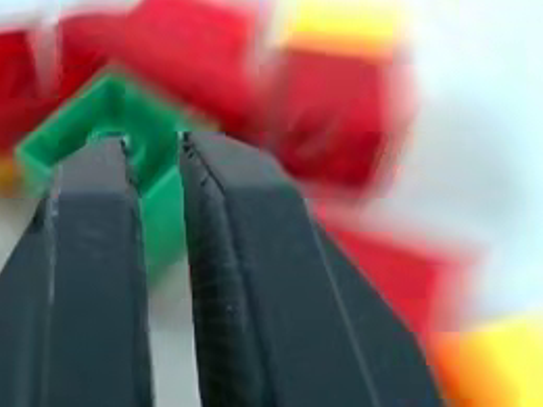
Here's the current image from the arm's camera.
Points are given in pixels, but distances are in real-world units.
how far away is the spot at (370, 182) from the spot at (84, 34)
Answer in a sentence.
My estimate is 3.3 inches.
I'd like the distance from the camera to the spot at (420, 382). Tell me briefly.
2.6 inches, roughly.
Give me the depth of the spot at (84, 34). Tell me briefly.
8.3 inches or so.
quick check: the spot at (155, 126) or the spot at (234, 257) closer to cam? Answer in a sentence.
The spot at (234, 257) is closest.
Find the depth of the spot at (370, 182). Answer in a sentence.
The camera is 8.7 inches from the spot at (370, 182).
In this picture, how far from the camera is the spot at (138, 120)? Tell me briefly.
7.7 inches from the camera.
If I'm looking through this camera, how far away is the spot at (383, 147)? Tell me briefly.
Maybe 8.3 inches.
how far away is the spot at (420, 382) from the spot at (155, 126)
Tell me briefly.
approx 5.3 inches
